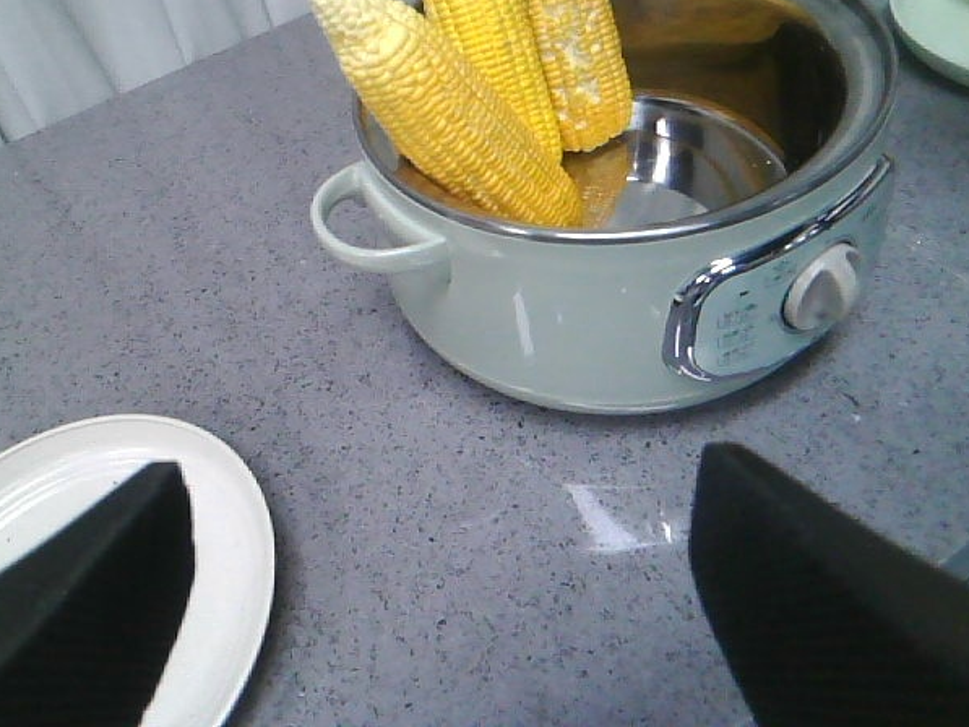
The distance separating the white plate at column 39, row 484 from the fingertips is 355 mm.
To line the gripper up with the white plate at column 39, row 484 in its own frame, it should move 198 mm left and 161 mm down.
